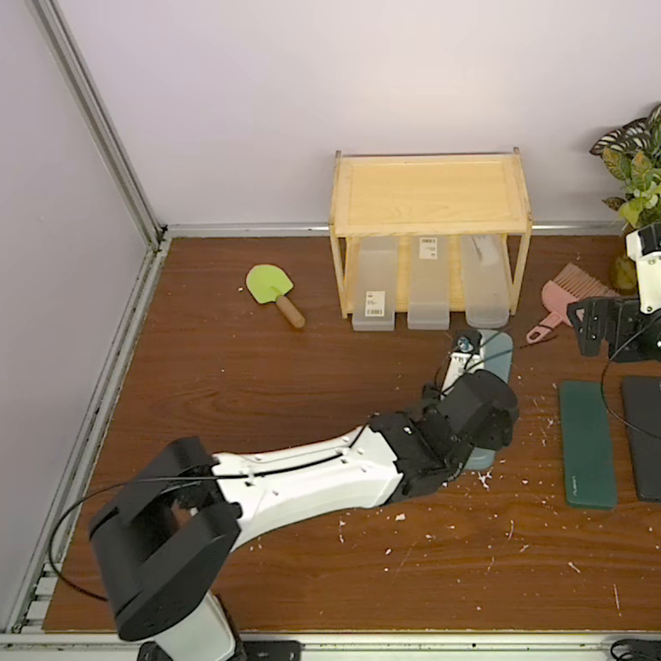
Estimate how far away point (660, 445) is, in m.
0.93
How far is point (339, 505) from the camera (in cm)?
56.1
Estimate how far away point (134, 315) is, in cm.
116.6
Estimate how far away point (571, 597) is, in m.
0.81
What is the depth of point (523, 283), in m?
1.03
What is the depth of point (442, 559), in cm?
83.9
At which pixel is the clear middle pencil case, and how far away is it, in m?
(428, 258), 1.134 m
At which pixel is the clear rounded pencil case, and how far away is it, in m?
(484, 259), 1.146 m
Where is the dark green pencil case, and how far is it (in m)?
(588, 456), 0.903 m
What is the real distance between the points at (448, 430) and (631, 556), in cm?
39.7
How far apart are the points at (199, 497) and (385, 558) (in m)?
0.43
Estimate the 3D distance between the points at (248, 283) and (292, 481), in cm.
69.6
